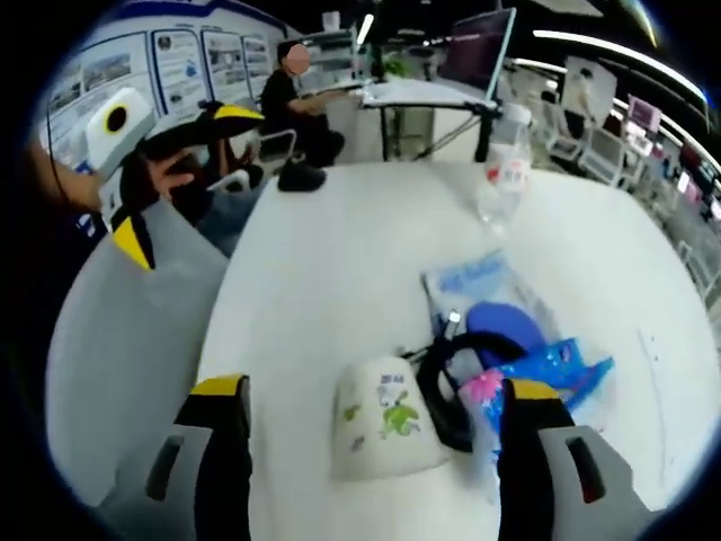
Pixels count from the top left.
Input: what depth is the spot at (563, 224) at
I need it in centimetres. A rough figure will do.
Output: 32
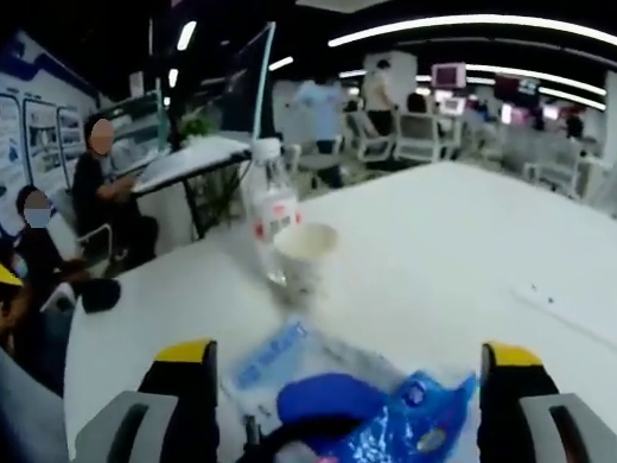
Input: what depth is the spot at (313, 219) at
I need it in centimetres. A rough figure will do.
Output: 49
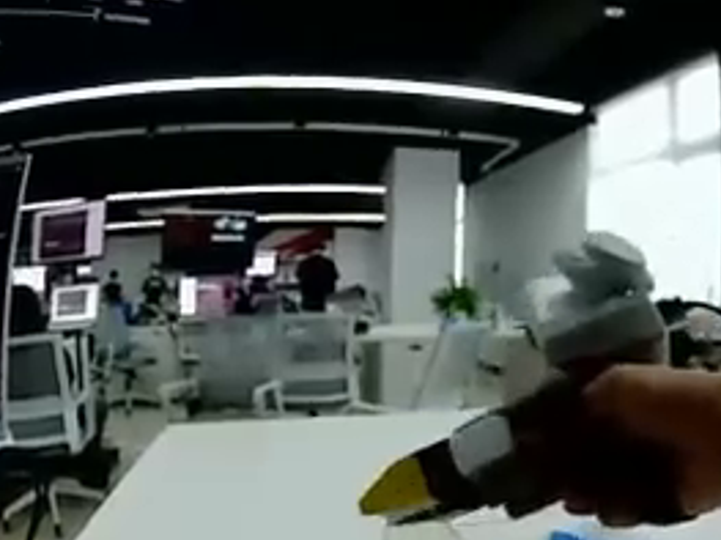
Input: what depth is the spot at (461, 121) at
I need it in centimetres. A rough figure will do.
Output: 568
